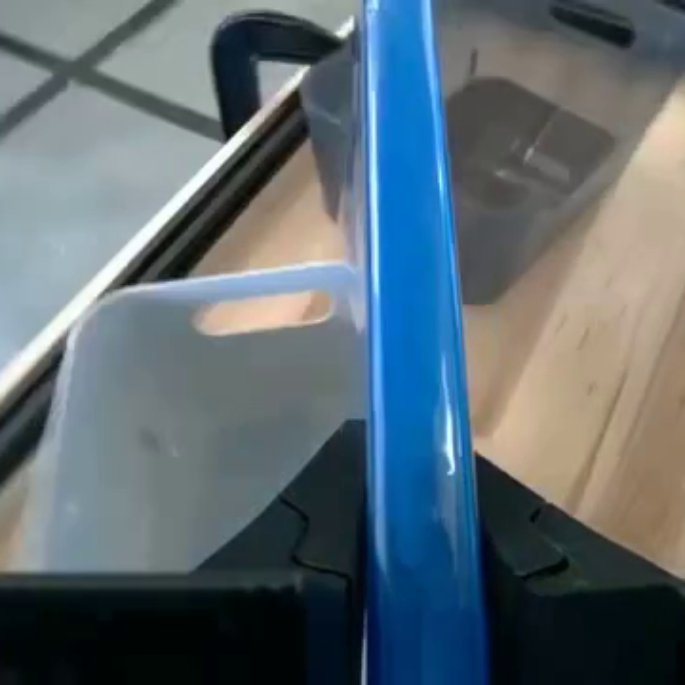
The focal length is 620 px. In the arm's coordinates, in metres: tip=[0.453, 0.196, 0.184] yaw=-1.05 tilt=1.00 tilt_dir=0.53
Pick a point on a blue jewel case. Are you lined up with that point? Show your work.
Blue jewel case: at (402, 286)
Spot straight below the gripper: (402, 455)
Offset right in the picture: about -0.002 m
Offset up in the picture: about 0.009 m
Picture right, in the arm's axes = (cos(yaw), sin(yaw)) = (cos(-1.05), sin(-1.05)) = (0.498, -0.867)
Picture up, in the arm's axes = (-sin(yaw), cos(yaw)) = (0.867, 0.498)
Move = offset right * picture right + offset up * picture up = -0.002 * (0.498, -0.867) + 0.009 * (0.867, 0.498) = (0.007, 0.006) m
Target = tip + move = (0.453, 0.196) + (0.007, 0.006) = (0.460, 0.202) m
Length of the move = sqrt(0.007^2 + 0.006^2) = 0.009 m
Lined up (within 0.02 m)? 0.009 < 0.02, so yes
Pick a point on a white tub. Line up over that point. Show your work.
White tub: at (179, 429)
Spot straight below the gripper: (402, 455)
Offset right in the picture: about -0.091 m
Offset up in the picture: about 0.095 m
Picture right, in the arm's axes = (cos(yaw), sin(yaw)) = (cos(-1.05), sin(-1.05)) = (0.498, -0.867)
Picture up, in the arm's axes = (-sin(yaw), cos(yaw)) = (0.867, 0.498)
Move = offset right * picture right + offset up * picture up = -0.091 * (0.498, -0.867) + 0.095 * (0.867, 0.498) = (0.037, 0.126) m
Target = tip + move = (0.453, 0.196) + (0.037, 0.126) = (0.490, 0.322) m
Length of the move = sqrt(0.037^2 + 0.126^2) = 0.131 m
Lined up to begin with (within 0.02 m)? 0.131 >= 0.02, so no
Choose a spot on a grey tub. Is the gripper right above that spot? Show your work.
Grey tub: at (531, 162)
Spot straight below the gripper: (402, 455)
Offset right in the picture: about 0.104 m
Offset up in the picture: about 0.275 m
Picture right, in the arm's axes = (cos(yaw), sin(yaw)) = (cos(-1.05), sin(-1.05)) = (0.498, -0.867)
Picture up, in the arm's axes = (-sin(yaw), cos(yaw)) = (0.867, 0.498)
Move = offset right * picture right + offset up * picture up = 0.104 * (0.498, -0.867) + 0.275 * (0.867, 0.498) = (0.290, 0.047) m
Target = tip + move = (0.453, 0.196) + (0.290, 0.047) = (0.743, 0.243) m
Length of the move = sqrt(0.290^2 + 0.047^2) = 0.294 m
Lined up (within 0.02 m)? 0.294 >= 0.02, so no
